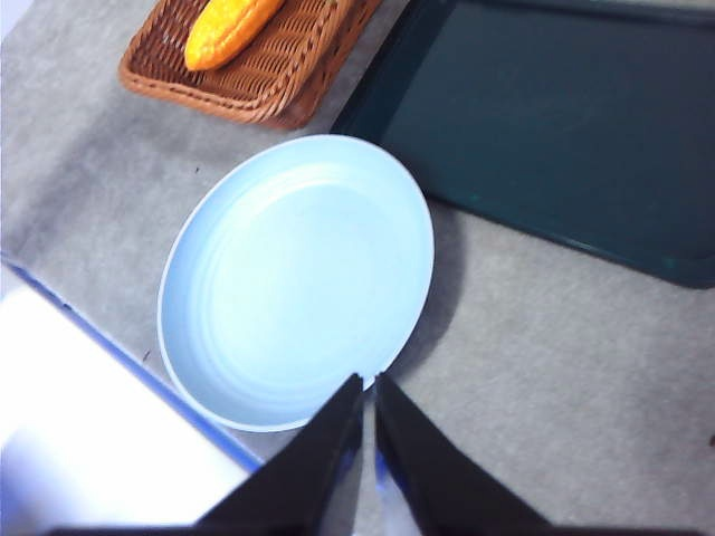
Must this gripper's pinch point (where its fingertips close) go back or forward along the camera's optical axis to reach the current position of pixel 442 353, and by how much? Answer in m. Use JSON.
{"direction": "forward", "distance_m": 0.158}

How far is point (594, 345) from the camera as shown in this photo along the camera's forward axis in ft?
0.824

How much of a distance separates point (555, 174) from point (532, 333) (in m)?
0.093

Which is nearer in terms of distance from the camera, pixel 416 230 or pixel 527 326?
pixel 527 326

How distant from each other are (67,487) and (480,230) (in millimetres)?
328

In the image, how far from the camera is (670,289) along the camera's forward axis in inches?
9.70

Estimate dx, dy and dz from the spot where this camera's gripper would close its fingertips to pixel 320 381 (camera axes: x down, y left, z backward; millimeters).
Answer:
(38, 28, -173)

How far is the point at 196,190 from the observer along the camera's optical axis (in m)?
0.410

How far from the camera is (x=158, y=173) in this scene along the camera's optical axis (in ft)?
1.427

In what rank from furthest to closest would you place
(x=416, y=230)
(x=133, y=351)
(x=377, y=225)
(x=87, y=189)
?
(x=87, y=189)
(x=133, y=351)
(x=377, y=225)
(x=416, y=230)

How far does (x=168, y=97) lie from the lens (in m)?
0.371

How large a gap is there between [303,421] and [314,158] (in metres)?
0.177

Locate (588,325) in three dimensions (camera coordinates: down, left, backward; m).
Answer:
(0.030, -0.112, -0.256)

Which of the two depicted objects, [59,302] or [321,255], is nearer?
[321,255]

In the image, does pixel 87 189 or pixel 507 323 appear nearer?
pixel 507 323

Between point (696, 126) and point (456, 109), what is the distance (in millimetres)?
136

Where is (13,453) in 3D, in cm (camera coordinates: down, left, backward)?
(14.1, 26.5, -37.8)

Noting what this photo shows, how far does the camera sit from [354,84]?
0.384 metres

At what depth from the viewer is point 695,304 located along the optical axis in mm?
240

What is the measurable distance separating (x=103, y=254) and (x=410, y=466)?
41.5cm

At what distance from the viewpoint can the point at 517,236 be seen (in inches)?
11.34

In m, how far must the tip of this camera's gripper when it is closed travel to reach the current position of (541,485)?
0.159

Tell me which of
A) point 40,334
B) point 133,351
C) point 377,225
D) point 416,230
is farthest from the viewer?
point 40,334

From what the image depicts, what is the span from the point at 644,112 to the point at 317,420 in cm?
27.1

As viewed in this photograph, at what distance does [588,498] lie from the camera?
0.229 meters

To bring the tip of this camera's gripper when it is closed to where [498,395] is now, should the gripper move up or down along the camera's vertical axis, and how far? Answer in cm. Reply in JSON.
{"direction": "down", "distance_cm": 3.7}

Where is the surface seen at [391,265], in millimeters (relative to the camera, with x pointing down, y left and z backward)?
(-1, -16, -310)
